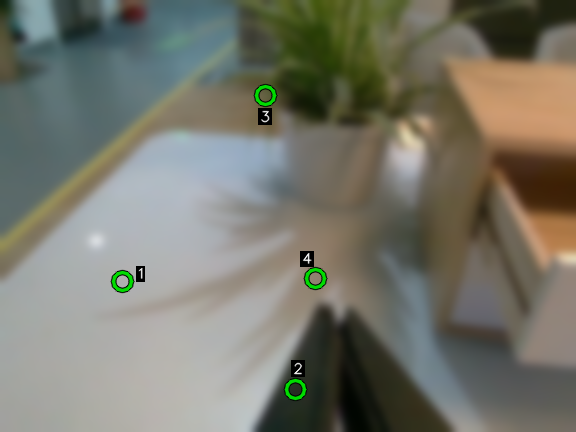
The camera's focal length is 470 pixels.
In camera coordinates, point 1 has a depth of 0.54 meters.
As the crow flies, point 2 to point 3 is 0.60 meters.
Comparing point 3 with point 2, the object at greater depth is point 3.
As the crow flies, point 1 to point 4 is 0.22 meters.
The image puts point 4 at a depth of 0.55 meters.
